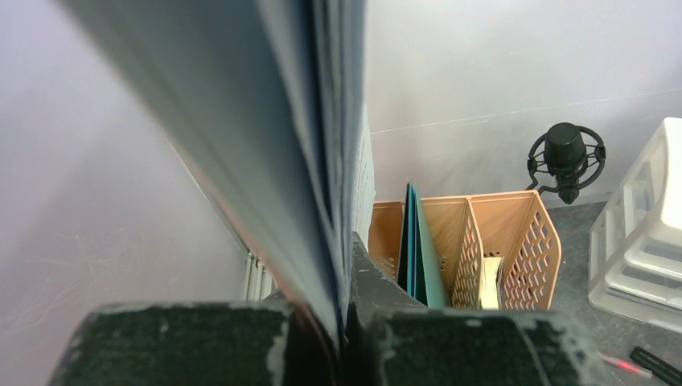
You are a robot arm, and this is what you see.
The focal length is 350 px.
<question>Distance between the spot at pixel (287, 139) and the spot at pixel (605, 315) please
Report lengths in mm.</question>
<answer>about 705 mm</answer>
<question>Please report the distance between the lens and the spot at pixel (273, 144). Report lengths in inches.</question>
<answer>about 2.4 in</answer>
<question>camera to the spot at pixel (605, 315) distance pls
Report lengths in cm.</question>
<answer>about 57.1 cm</answer>
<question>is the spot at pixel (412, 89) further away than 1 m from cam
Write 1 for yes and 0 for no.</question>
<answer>0</answer>
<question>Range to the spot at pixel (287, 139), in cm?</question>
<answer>about 6.2 cm</answer>
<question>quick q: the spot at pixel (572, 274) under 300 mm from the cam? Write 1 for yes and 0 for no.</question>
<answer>0</answer>
